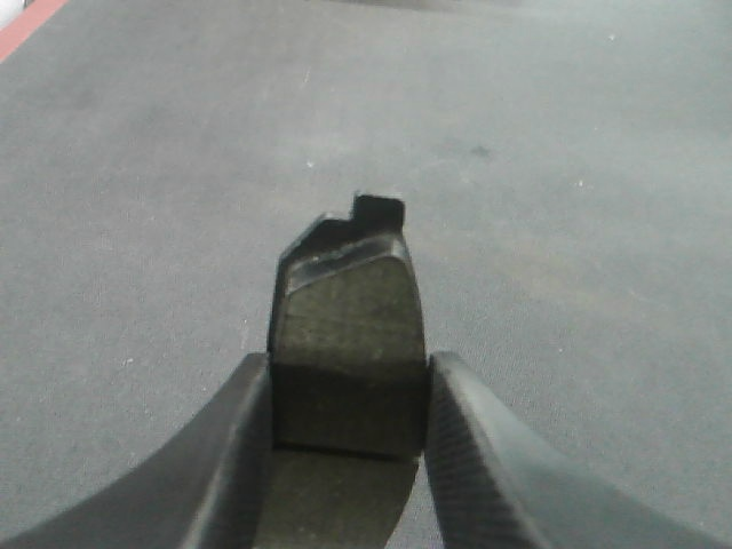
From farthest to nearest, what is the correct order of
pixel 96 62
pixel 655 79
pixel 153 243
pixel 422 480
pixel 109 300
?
pixel 655 79, pixel 96 62, pixel 153 243, pixel 109 300, pixel 422 480

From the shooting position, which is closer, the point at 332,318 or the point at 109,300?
the point at 332,318

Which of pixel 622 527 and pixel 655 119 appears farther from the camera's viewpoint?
pixel 655 119

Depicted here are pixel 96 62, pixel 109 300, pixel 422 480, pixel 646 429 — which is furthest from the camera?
pixel 96 62

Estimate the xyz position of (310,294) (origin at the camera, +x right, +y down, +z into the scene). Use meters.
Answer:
(-0.009, 0.010, 0.121)

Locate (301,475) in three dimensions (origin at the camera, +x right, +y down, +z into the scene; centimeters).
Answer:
(-1.1, 5.0, 12.5)

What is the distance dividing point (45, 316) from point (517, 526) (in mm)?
411

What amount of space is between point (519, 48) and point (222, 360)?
0.636 metres

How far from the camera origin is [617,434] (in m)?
0.376

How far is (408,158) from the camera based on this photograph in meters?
0.580

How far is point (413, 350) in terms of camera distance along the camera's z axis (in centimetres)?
12.1

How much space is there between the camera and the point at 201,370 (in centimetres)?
38.3

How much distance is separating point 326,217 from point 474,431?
62 millimetres

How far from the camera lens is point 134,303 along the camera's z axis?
0.415 metres

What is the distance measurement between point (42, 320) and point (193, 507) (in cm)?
38.6

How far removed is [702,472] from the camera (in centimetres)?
36.1

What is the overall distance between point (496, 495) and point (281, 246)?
1.334 ft

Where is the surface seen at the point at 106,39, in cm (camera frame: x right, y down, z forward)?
(-30.3, -25.9, 70.1)

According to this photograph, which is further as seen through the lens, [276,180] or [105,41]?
[105,41]

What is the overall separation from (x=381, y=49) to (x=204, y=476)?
74.4cm

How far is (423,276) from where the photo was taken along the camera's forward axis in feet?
1.505

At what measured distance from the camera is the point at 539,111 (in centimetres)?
67.3

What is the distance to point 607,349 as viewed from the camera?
424 millimetres
